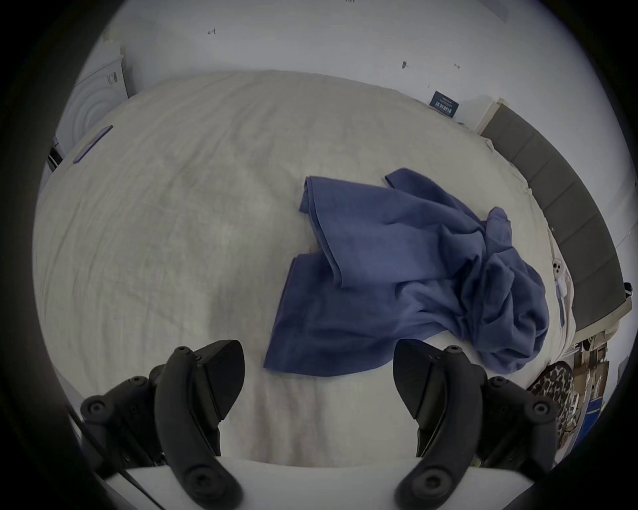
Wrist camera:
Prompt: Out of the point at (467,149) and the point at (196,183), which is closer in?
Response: point at (196,183)

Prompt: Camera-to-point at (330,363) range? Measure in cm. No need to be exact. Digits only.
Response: 13

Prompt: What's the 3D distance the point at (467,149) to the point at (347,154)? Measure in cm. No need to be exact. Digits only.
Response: 50

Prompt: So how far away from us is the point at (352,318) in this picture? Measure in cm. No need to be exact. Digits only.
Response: 14

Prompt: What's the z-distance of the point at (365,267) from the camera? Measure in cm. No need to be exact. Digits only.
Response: 15

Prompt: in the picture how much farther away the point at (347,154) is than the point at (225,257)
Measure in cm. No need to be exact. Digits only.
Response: 9

